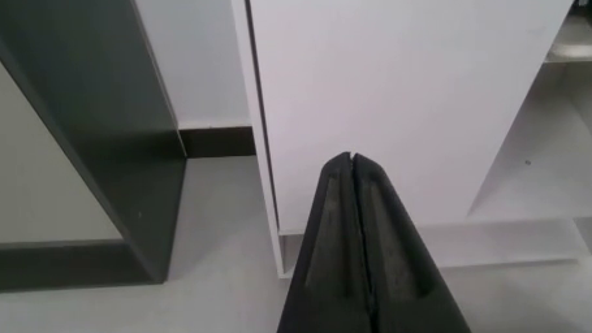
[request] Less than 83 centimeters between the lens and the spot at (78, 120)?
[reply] Yep
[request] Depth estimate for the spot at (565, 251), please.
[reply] Around 58.6 centimeters.
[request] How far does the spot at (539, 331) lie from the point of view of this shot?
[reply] Roughly 55.0 centimeters.
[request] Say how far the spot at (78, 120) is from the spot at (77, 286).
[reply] Straight line: 31.9 centimeters.
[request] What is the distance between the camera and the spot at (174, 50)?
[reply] Around 62.3 centimeters.
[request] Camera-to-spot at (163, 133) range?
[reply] The camera is 65.8 centimeters from the spot at (163, 133).
